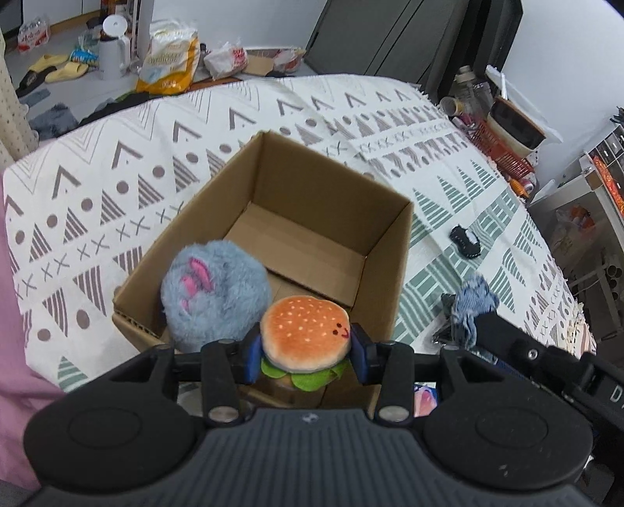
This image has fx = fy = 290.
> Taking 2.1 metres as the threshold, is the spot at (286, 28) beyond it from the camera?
No.
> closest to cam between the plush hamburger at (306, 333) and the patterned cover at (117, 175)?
The plush hamburger.
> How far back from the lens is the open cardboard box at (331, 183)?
0.256 metres.
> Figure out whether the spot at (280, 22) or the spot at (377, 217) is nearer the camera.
The spot at (377, 217).
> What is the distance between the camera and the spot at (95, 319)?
0.194 metres.
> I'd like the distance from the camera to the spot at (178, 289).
0.172 metres.
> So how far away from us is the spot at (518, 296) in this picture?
0.374 metres.
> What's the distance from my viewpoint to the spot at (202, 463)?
0.043 metres.
